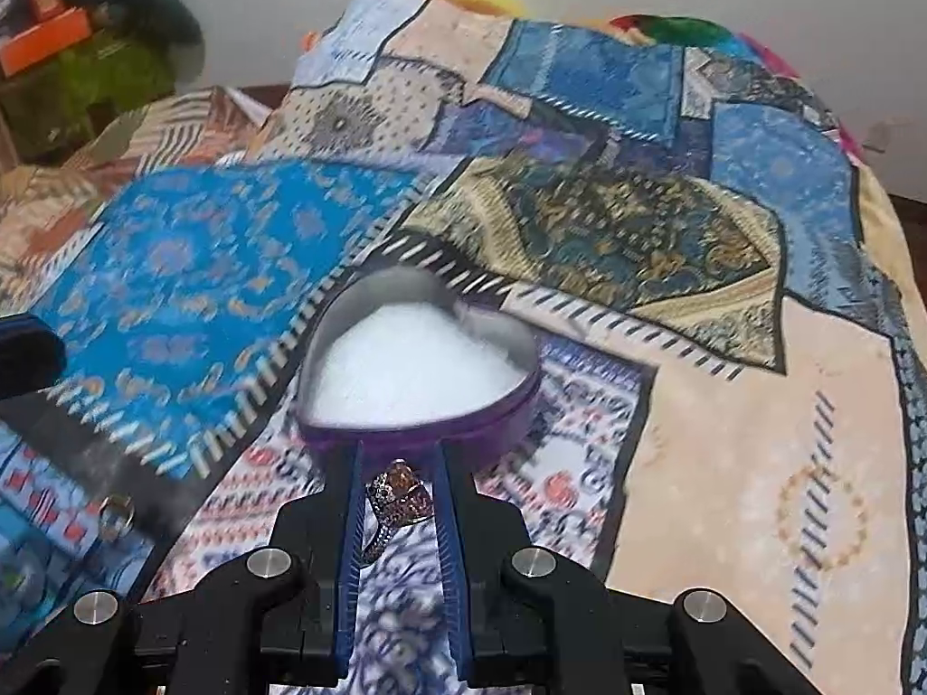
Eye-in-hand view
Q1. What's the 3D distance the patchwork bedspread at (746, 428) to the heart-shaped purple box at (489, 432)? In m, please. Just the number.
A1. 0.133

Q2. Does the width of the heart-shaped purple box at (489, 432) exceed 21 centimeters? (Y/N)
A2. N

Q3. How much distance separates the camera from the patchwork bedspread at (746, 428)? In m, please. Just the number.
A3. 0.222

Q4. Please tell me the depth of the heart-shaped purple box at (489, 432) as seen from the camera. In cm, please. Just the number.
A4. 20.5

